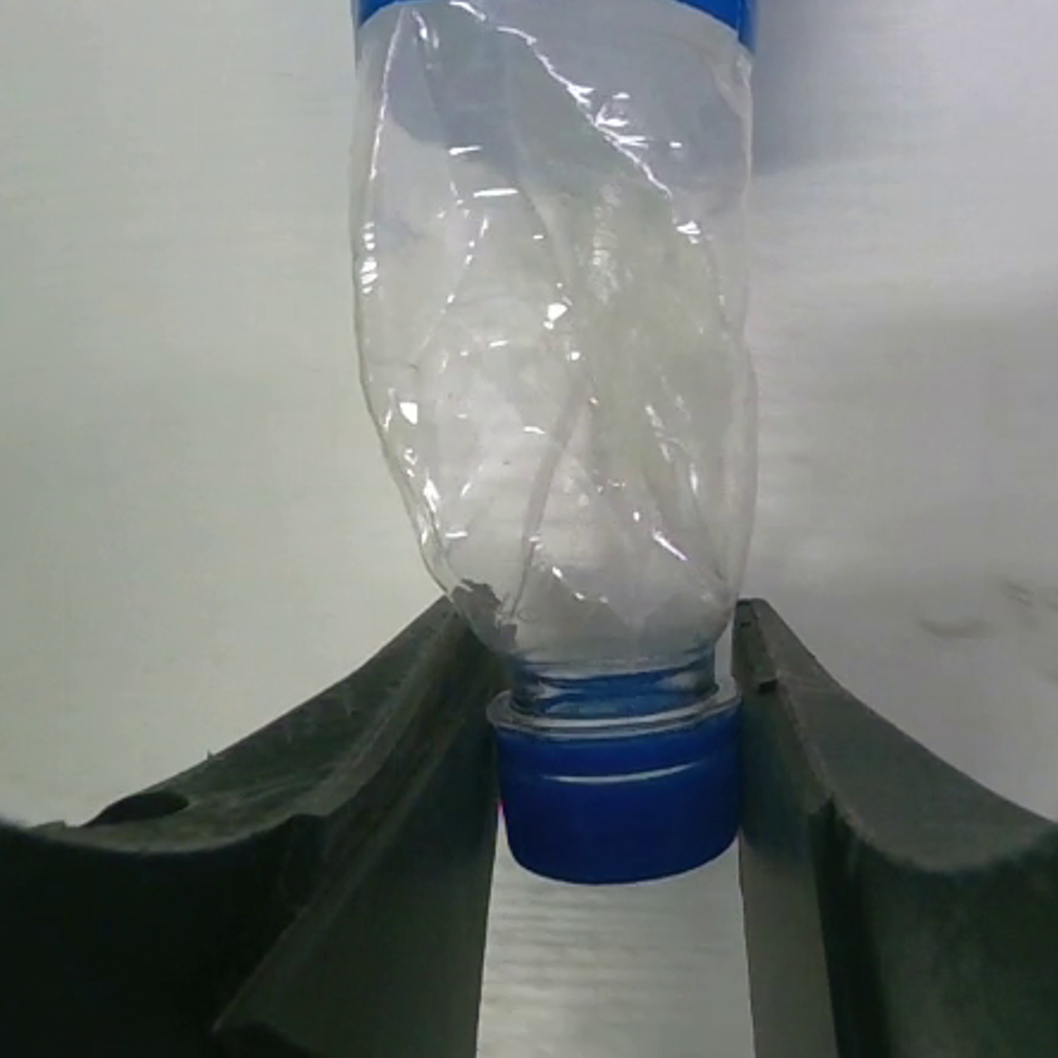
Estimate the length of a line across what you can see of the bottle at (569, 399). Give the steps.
True size ≈ 4.3 cm
Edge pixels: (368, 399), (754, 399)
Size in the image = 754 - 368 = 386 px
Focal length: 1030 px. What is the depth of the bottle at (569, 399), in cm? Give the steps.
Depth = focal length × true size / size in the image = 1030 × 4.3 / 386 = 11.5 cm
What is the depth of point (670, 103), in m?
0.11
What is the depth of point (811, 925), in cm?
6.5
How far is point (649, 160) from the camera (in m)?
0.11
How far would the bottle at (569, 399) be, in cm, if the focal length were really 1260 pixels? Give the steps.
Depth = focal length × true size / size in the image = 1260 × 4.3 / 386 = 14.0 cm
